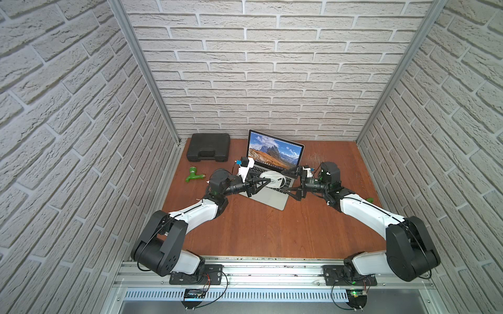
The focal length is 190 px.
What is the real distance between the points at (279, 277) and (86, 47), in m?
1.051
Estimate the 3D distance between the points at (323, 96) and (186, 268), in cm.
99.3
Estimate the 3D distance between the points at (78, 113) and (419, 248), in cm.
99.3
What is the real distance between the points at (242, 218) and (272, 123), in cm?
58.8
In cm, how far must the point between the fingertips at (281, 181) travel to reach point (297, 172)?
10.2
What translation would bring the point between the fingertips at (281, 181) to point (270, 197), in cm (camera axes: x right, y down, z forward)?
-3.6, 9.8, 16.5
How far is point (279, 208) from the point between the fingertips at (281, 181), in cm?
19.7
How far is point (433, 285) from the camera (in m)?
0.742
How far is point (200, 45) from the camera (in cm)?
83.0
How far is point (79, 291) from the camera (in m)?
0.591
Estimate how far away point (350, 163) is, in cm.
113.0
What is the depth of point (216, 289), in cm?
72.7
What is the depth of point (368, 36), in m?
0.802
